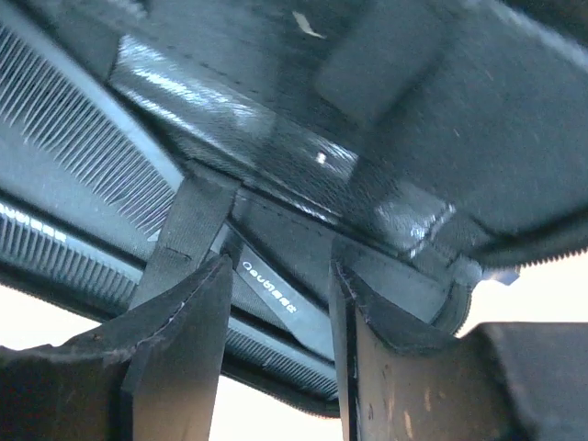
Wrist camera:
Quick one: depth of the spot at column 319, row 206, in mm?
About 136 millimeters.
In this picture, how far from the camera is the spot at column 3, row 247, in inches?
Looks like 6.0 inches.
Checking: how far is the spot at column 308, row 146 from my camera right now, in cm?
It's about 12.6 centimeters away.
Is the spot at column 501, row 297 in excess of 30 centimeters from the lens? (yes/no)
no
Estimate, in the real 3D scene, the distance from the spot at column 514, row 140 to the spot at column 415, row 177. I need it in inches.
I get 1.2 inches.
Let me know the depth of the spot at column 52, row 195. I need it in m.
The depth is 0.140 meters.
